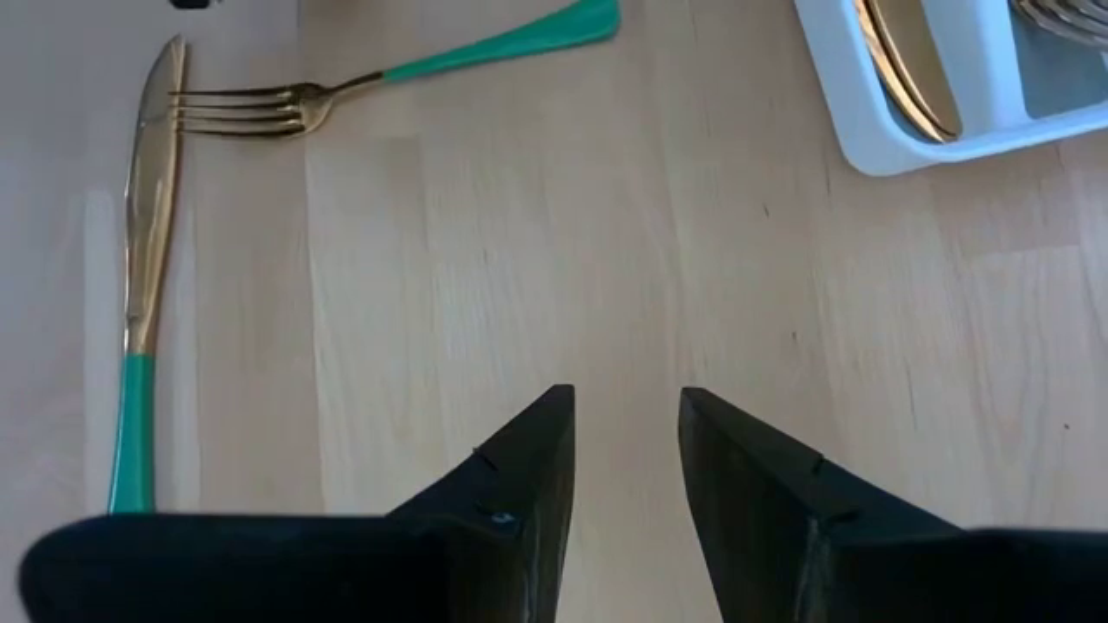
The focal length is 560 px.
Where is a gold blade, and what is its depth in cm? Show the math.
Pixel: (151, 180)
Edge pixels: (131, 352), (168, 43)
Size in pixels = sqrt((168 - 131)**2 + (352 - 43)**2) = 311 px
Physical size ~ 12.6 cm
Distance = focal length * physical size / size in pixels = 560 * 12.6 / 311 = 22.7 cm
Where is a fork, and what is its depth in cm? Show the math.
Pixel: (274, 111)
Edge pixels: (177, 127), (616, 28)
Size in pixels = sqrt((616 - 177)**2 + (127 - 28)**2) = 450 px
Physical size ~ 17.9 cm
Distance = focal length * physical size / size in pixels = 560 * 17.9 / 450 = 22.3 cm
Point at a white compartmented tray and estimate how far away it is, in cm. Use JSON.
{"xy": [1025, 77], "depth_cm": 19.8}
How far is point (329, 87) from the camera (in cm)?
22.0
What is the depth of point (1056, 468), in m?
0.189
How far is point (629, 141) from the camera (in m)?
0.211
